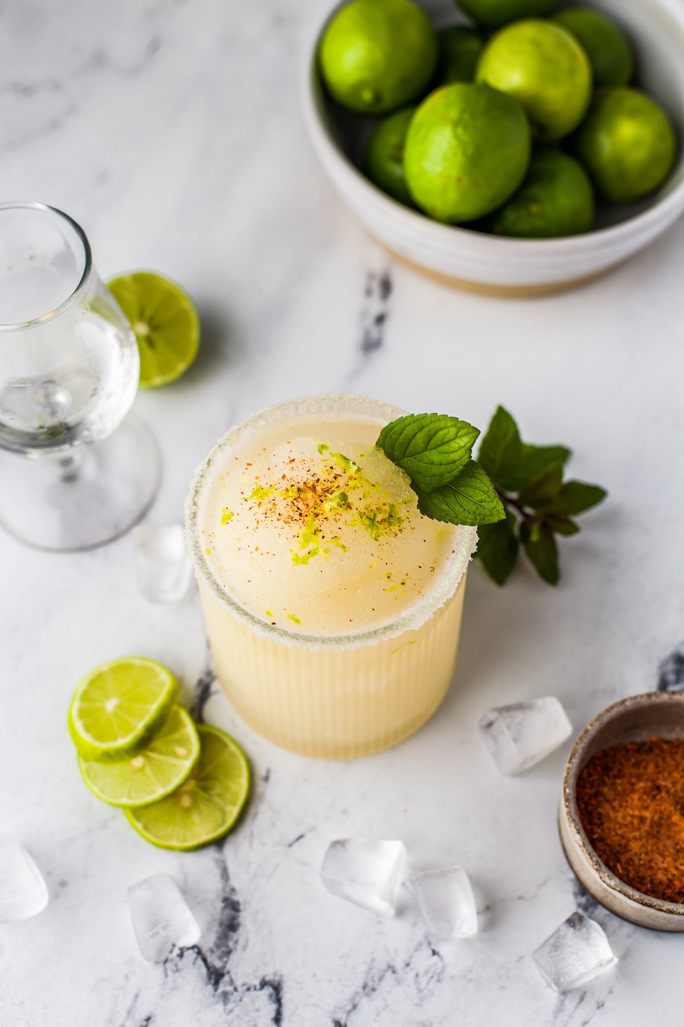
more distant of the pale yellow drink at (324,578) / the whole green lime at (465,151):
the whole green lime
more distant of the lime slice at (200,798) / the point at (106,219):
the point at (106,219)
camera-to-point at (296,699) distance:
49 centimetres
